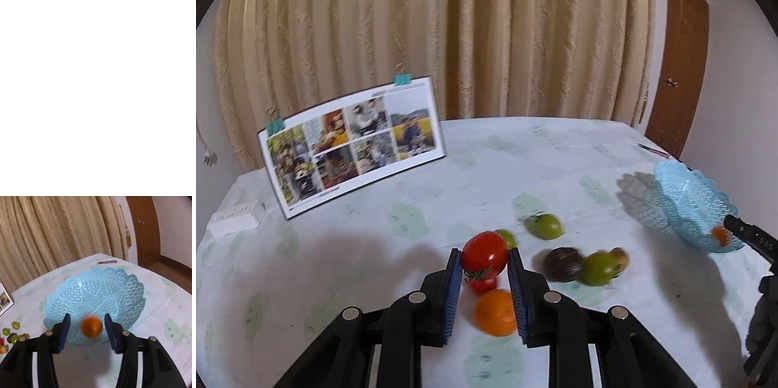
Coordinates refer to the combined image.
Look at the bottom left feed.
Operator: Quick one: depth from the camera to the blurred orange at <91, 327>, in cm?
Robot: Its depth is about 12.4 cm.
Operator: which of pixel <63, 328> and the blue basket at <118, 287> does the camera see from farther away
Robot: Looks like the blue basket at <118, 287>.
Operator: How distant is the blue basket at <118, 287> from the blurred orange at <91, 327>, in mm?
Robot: My estimate is 139 mm.
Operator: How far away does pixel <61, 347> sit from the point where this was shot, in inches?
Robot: It's 2.7 in away.
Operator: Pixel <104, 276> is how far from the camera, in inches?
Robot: I'd say 10.1 in.
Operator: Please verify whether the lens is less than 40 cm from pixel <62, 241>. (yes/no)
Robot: No.
